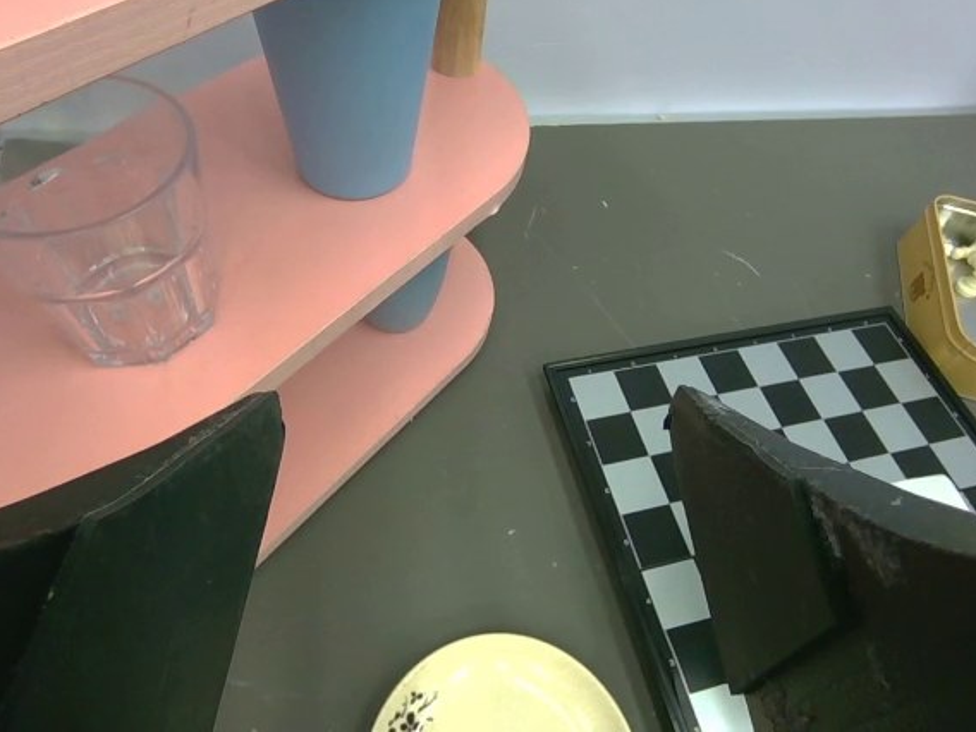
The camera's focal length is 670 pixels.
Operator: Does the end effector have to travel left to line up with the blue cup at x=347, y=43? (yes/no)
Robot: yes
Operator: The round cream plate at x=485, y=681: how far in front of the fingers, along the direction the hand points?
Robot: 0.7cm
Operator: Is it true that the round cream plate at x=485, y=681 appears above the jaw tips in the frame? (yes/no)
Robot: no
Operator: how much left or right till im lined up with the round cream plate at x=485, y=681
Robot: right by 0.8cm
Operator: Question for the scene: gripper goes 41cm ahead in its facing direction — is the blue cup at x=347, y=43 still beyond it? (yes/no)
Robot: no
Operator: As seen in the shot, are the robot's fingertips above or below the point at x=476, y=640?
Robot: above
